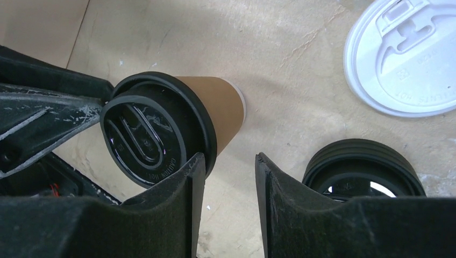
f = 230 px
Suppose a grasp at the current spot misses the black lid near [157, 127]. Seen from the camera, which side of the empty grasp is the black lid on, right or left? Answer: Left
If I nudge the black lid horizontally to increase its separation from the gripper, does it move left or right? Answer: Left
